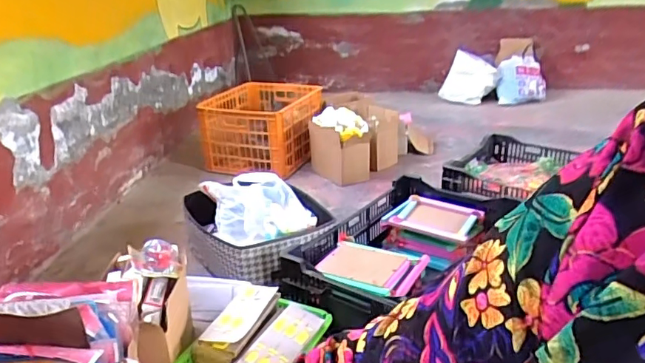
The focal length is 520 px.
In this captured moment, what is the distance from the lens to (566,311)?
22.1 centimetres

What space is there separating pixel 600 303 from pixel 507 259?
6.2 centimetres

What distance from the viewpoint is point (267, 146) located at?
2.289 meters

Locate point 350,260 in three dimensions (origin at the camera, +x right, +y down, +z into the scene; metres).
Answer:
(0.067, 0.187, 1.224)

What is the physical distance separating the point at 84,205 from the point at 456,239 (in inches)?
51.90

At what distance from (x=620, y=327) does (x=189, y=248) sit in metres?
1.575

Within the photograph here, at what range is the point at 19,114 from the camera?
1563mm

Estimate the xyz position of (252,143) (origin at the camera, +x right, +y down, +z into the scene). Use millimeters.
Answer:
(-311, -167, 2311)

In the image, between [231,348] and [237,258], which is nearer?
[231,348]

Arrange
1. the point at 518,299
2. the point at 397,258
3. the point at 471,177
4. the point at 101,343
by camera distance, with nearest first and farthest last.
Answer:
the point at 518,299 → the point at 101,343 → the point at 397,258 → the point at 471,177

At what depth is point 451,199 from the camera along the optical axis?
1566 mm

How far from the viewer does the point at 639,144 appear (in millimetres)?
218

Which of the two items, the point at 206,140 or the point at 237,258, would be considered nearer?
the point at 237,258

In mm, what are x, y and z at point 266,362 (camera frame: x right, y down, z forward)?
(-112, 364, 1032)

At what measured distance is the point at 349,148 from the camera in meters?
2.055

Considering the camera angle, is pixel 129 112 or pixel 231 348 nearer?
pixel 231 348

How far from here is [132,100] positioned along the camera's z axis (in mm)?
2292

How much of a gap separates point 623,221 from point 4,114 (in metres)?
1.657

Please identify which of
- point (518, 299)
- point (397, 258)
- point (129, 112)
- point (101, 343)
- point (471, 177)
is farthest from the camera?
point (129, 112)

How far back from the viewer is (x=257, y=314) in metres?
1.149

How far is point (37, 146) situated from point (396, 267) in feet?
3.944

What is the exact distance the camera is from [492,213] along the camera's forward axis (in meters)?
1.528

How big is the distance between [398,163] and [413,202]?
77.3 centimetres
